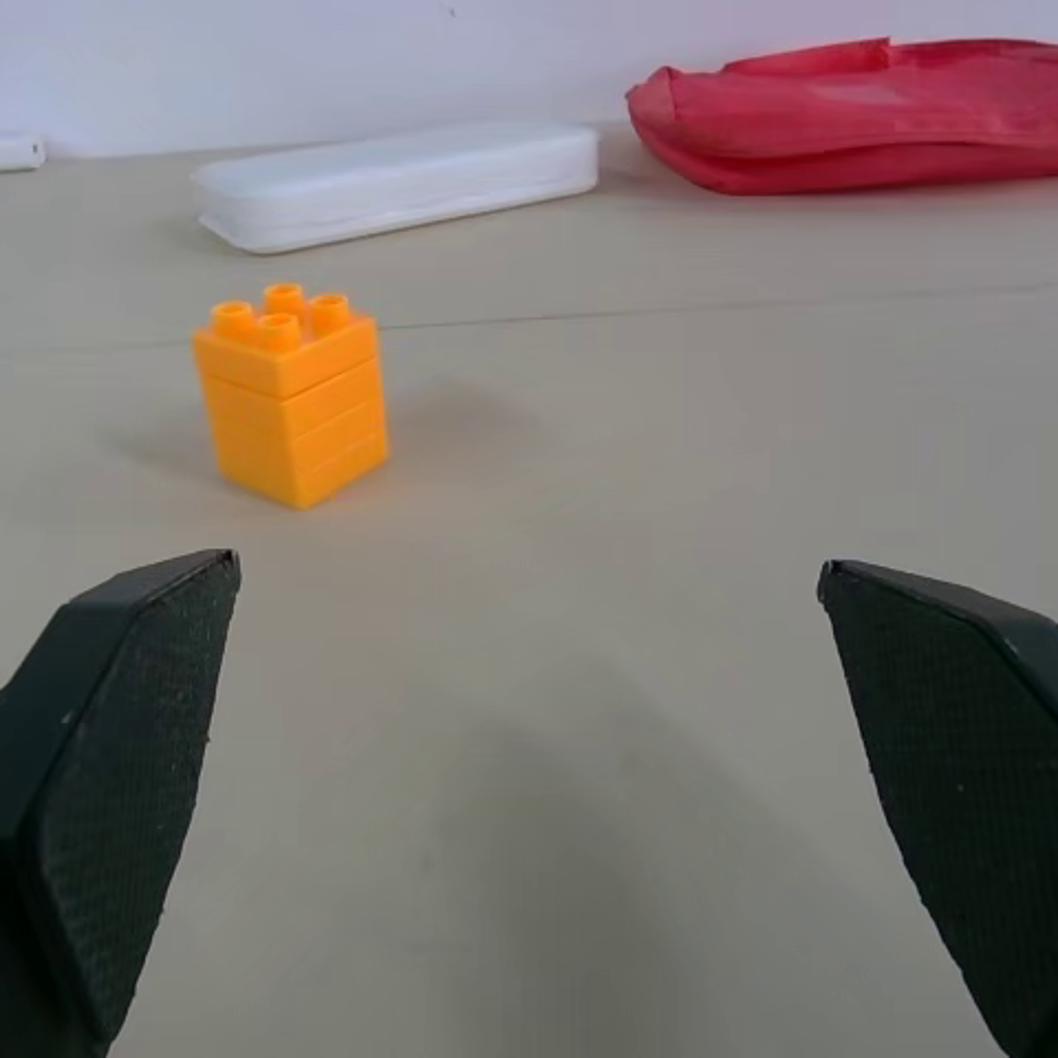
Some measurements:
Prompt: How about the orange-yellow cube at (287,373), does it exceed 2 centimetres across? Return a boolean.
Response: true

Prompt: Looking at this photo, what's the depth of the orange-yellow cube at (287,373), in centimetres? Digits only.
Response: 19.2

